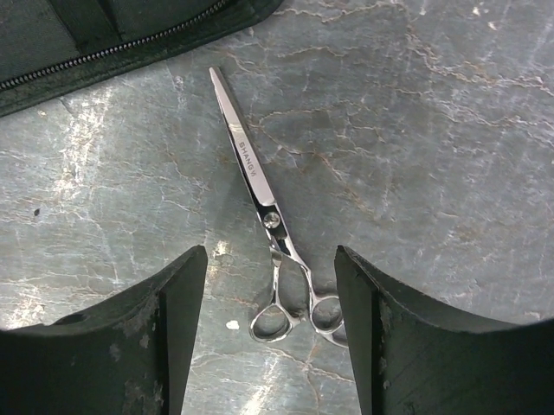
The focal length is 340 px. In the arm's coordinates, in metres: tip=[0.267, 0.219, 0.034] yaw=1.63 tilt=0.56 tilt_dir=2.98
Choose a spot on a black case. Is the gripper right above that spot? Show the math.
Black case: pixel (62, 47)
Where the gripper would land: (264, 234)
Offset right in the picture ~ -0.073 m
Offset up in the picture ~ 0.084 m
Picture right, in the arm's axes = (cos(yaw), sin(yaw)) = (cos(1.63), sin(1.63)) = (-0.059, 0.998)
Picture up, in the arm's axes = (-sin(yaw), cos(yaw)) = (-0.998, -0.059)
Move = offset right * picture right + offset up * picture up = -0.073 * (-0.059, 0.998) + 0.084 * (-0.998, -0.059) = (-0.080, -0.078) m
New position = tip + move = (0.267, 0.219) + (-0.080, -0.078) = (0.187, 0.141) m
Distance to move = sqrt((-0.080)**2 + (-0.078)**2) = 0.112 m
Lined up (within 0.02 m)? 0.112 >= 0.02, so no
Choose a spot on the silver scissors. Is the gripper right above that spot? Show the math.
Silver scissors: pixel (281, 248)
Where the gripper would land: (264, 234)
Offset right in the picture ~ 0.009 m
Offset up in the picture ~ -0.009 m
Picture right, in the arm's axes = (cos(yaw), sin(yaw)) = (cos(1.63), sin(1.63)) = (-0.059, 0.998)
Picture up, in the arm's axes = (-sin(yaw), cos(yaw)) = (-0.998, -0.059)
Move = offset right * picture right + offset up * picture up = 0.009 * (-0.059, 0.998) + (-0.009) * (-0.998, -0.059) = (0.008, 0.010) m
New position = tip + move = (0.267, 0.219) + (0.008, 0.010) = (0.275, 0.229) m
Distance to move = sqrt(0.008**2 + 0.010**2) = 0.013 m
Lined up (within 0.02 m)? 0.013 < 0.02, so yes
